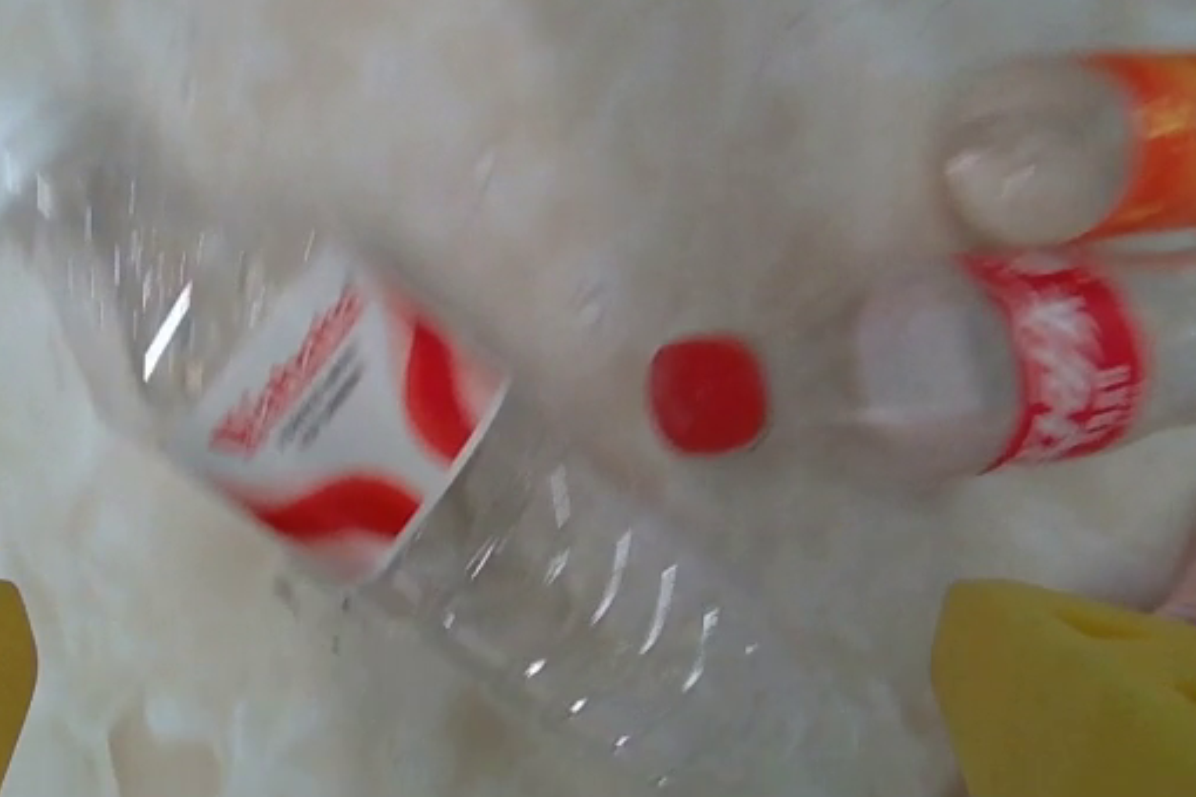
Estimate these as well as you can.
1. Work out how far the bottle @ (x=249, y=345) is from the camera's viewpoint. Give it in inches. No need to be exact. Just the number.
7
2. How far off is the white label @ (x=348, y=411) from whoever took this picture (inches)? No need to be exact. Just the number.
7
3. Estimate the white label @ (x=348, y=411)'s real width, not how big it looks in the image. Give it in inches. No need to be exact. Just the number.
2
